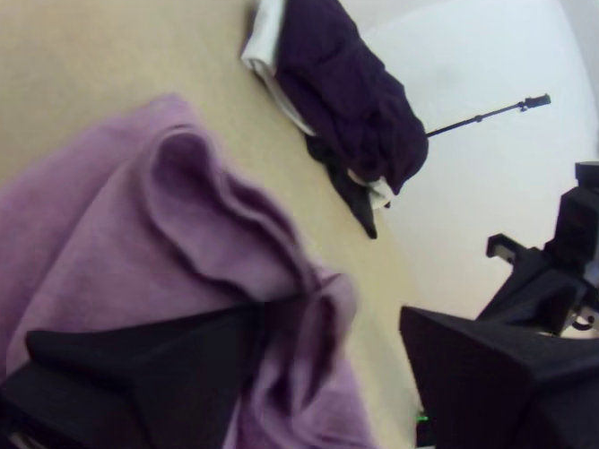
Can you estimate how far pixel x=381, y=422 is from pixel x=429, y=218 in inches? Digits only.
51.7
Quick one: depth of pixel x=289, y=85 in inches? Digits only.
9.2
Find the real distance, not the image one, between pixel x=226, y=228 and pixel x=560, y=90. Give it in inches. Digits only.
67.2
Please report the distance between the lens and pixel x=381, y=422. Give it in inches. Digits only.
10.0
How much distance lies between pixel x=422, y=315 and pixel x=289, y=85, point to point in inches? Digits only.
8.1
Depth of pixel x=560, y=90 from the viewer in inches? Digits only.
39.4
Tell me which of pixel x=422, y=315 and pixel x=429, y=218 sits nearer to the lens.
pixel x=422, y=315
